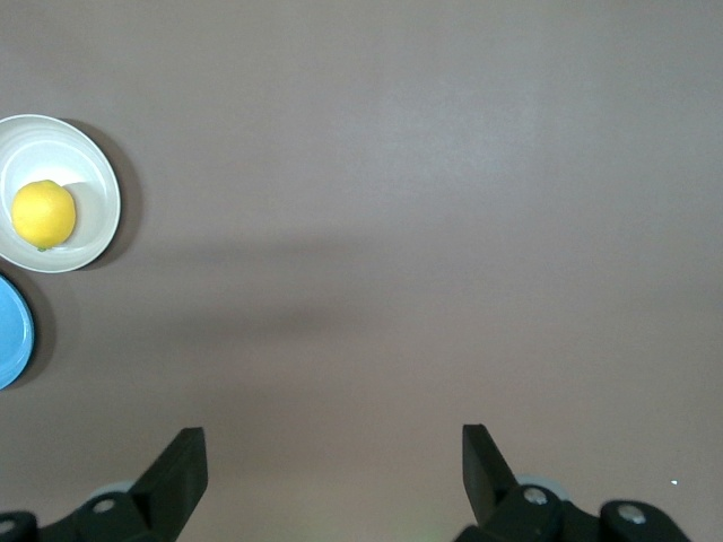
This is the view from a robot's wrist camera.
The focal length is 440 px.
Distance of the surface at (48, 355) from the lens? 60.4 cm
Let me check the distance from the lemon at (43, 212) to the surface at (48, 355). 21.7 cm
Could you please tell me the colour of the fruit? Bright yellow
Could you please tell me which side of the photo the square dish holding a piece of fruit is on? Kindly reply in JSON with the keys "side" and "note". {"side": "left", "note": "The dish holding the fruit is round, not square."}
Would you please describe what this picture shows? A lemon sits in a round white dish at the left of a plain greyish surface, with part of a blue dish below it and two black gripper fingers at the bottom of the view.
